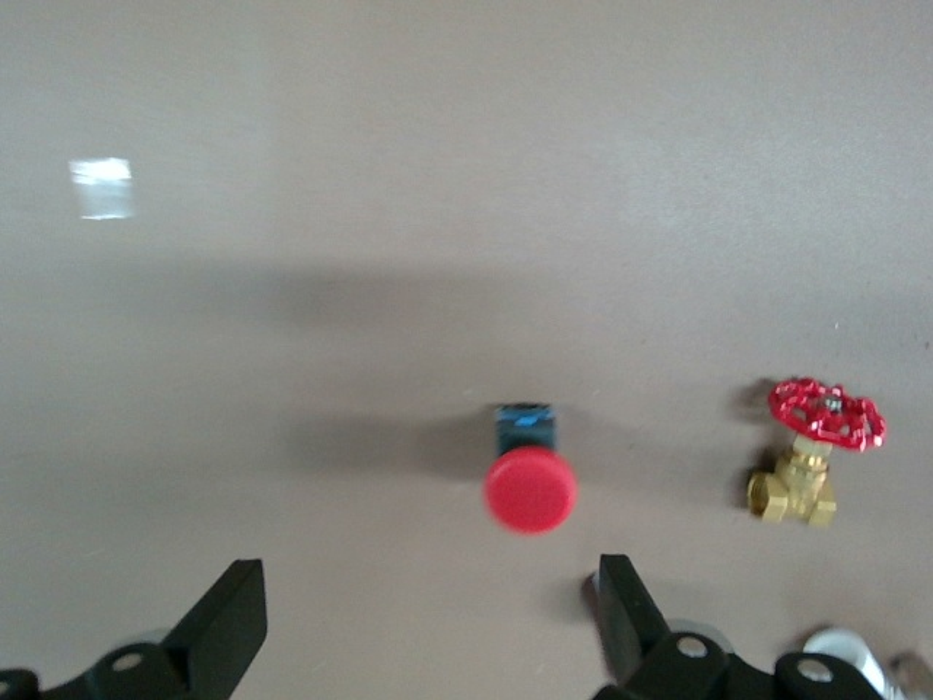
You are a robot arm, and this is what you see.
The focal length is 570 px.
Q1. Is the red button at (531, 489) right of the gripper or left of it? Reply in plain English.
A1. I'm going with right.

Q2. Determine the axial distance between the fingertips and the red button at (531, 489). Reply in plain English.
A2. 6.9cm along the approach axis.

